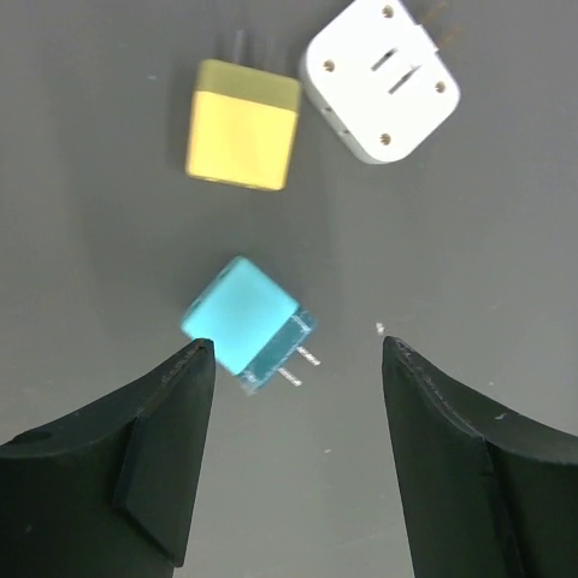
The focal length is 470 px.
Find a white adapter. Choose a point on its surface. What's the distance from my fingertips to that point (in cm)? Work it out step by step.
Where the fingertips would meet: pixel (297, 350), depth ≈ 14.9 cm
White adapter: pixel (375, 75), depth ≈ 20.9 cm
Forward = object depth − fingertip depth = 20.9 − 14.9 = 6.0 cm
Right of the fingertips ≈ 3.5 cm
Down from the fingertips ≈ -11.5 cm
Straight-line distance = √(forward² + right² + down²) = √(6.0² + 3.5² + (-11.5)²) = 13.4 cm
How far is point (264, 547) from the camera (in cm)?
24.7
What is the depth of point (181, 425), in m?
0.108
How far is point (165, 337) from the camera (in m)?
0.218
